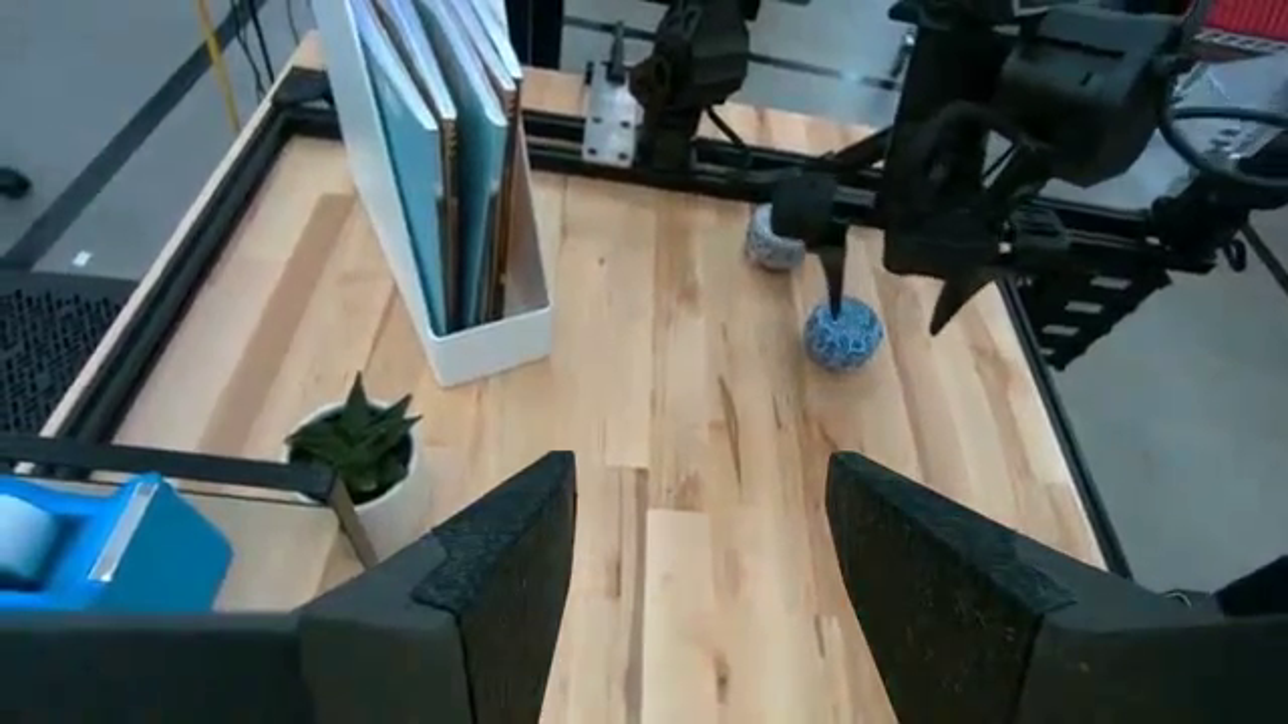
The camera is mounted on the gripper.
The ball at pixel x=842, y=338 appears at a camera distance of 54.1 cm.
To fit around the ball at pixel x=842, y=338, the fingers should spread 6.0 cm.
